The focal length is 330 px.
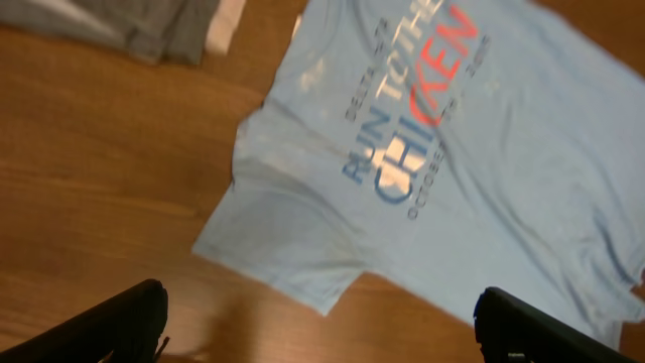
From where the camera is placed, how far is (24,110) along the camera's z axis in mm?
363

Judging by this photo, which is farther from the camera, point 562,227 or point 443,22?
point 562,227

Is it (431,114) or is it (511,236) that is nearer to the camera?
(431,114)

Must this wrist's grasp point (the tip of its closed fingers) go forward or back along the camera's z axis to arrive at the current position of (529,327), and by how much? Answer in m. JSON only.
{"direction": "back", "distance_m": 0.024}

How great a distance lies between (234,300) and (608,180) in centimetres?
58.5

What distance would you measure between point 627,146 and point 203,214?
25.17 inches

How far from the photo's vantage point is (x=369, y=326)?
0.451 meters

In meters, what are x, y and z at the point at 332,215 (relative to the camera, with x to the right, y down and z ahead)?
(0.010, 0.043, 0.432)

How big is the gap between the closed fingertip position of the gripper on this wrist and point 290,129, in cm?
33.9

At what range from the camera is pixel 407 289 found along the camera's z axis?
458mm

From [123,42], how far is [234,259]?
0.271m

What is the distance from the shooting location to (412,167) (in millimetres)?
447

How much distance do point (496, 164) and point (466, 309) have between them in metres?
0.214

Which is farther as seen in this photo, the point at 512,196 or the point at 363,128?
the point at 512,196

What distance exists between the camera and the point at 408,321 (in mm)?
461

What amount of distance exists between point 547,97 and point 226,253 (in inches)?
19.85

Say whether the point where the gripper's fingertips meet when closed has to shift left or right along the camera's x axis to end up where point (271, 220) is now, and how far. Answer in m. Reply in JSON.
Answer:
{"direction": "left", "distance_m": 0.067}

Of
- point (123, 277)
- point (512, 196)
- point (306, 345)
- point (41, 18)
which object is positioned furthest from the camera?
point (512, 196)

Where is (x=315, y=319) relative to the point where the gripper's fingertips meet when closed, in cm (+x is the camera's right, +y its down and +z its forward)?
(-1.0, 14.9, 34.3)

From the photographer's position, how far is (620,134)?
1.649ft

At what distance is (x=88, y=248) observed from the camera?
38.3 centimetres

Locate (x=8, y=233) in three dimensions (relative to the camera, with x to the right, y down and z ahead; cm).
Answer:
(-35.9, 5.8, 36.8)

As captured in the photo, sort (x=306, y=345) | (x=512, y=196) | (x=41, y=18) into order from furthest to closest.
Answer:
1. (x=512, y=196)
2. (x=306, y=345)
3. (x=41, y=18)

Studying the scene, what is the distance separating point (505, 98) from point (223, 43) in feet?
1.277

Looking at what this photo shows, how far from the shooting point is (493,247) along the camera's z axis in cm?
47.7

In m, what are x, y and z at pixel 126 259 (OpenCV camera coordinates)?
(-0.239, 0.093, 0.391)

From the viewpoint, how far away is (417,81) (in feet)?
1.441
